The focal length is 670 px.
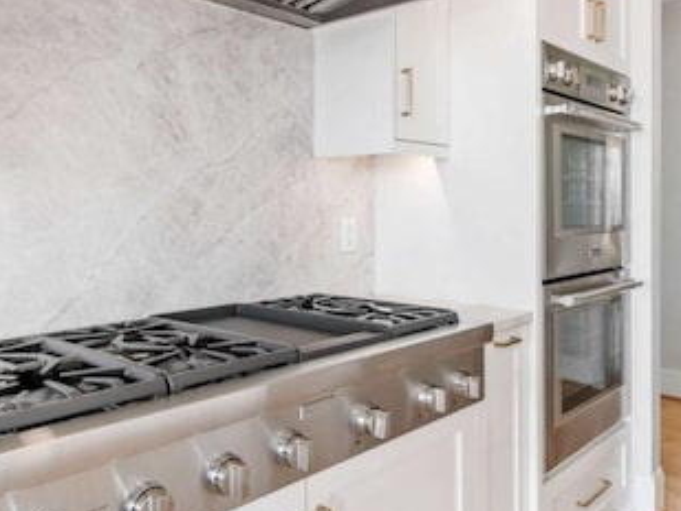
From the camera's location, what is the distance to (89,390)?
1101 millimetres

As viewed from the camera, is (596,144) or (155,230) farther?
(596,144)

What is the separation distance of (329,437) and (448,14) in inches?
56.8

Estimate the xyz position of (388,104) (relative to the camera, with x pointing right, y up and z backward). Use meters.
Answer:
(0.15, 0.45, -1.97)

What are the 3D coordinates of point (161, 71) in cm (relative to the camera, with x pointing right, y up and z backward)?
(-46, 48, -176)

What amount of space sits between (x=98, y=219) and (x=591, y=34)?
1.74m

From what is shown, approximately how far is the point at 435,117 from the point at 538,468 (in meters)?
1.12

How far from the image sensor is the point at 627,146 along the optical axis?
2.62 metres

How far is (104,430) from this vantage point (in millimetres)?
1009

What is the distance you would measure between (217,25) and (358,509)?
1.31m

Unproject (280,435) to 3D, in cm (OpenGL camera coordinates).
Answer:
(-11, -33, -128)

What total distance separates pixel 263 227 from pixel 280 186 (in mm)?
145

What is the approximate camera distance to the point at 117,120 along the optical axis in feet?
5.51

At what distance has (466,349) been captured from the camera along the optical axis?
5.67ft

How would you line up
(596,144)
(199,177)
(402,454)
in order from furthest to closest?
(596,144)
(199,177)
(402,454)

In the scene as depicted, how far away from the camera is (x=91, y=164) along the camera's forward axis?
1638 millimetres

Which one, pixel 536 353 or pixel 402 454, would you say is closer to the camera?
pixel 402 454

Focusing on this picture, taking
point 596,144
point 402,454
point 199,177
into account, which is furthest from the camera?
point 596,144

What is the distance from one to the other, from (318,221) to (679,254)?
307 centimetres

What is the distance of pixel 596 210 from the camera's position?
2.36 metres

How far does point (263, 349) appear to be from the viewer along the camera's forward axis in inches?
53.9

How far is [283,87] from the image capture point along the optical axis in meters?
2.06
